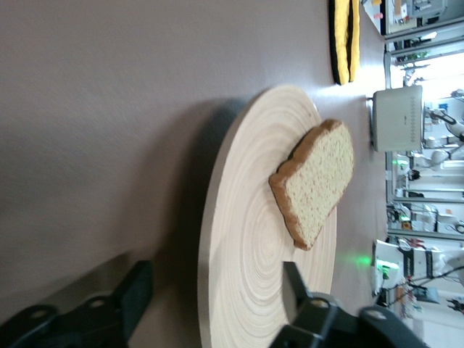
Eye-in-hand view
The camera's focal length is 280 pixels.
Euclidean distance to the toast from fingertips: 206 millimeters.
